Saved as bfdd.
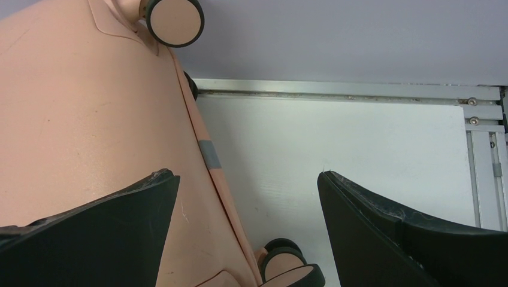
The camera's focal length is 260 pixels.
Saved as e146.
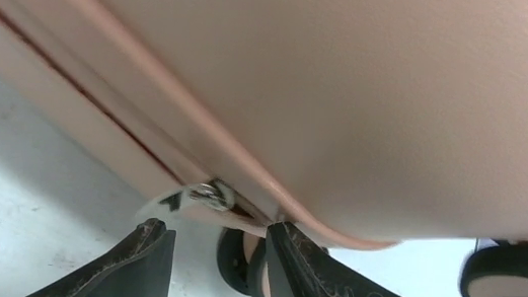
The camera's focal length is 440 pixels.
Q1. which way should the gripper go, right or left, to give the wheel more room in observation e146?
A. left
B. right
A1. A. left

